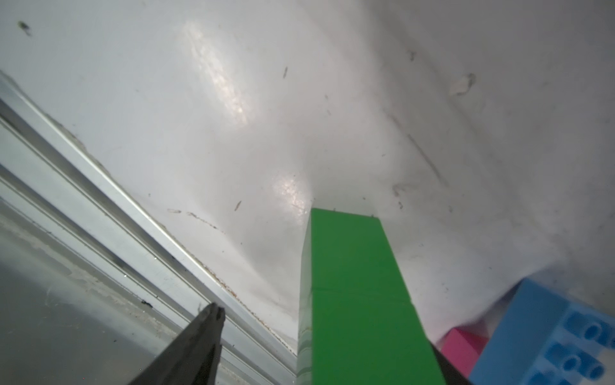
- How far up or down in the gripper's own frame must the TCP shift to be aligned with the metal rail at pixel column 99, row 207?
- Up by 3.5 cm
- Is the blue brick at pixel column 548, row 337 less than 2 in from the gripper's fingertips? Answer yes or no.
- No
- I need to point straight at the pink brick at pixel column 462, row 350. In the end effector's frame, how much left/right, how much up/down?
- Right by 10.0 cm, then down by 5.3 cm
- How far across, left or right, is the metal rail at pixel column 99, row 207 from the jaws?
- Left by 9.8 cm
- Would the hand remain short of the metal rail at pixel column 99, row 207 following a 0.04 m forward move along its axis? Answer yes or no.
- No
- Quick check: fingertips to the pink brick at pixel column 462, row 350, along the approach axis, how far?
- Around 1.7 cm
